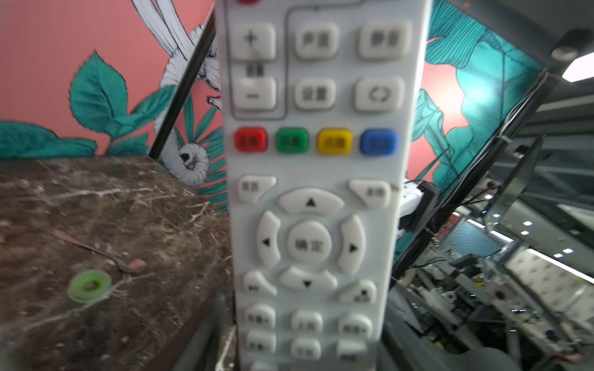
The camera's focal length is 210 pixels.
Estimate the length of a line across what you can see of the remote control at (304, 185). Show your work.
True span ≈ 4.9 cm
Endpoints: (228, 185), (402, 185)
Span in the image = 402 − 228 = 174 px
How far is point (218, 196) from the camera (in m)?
0.85
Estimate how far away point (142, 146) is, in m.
0.80
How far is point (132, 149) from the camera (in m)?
0.77
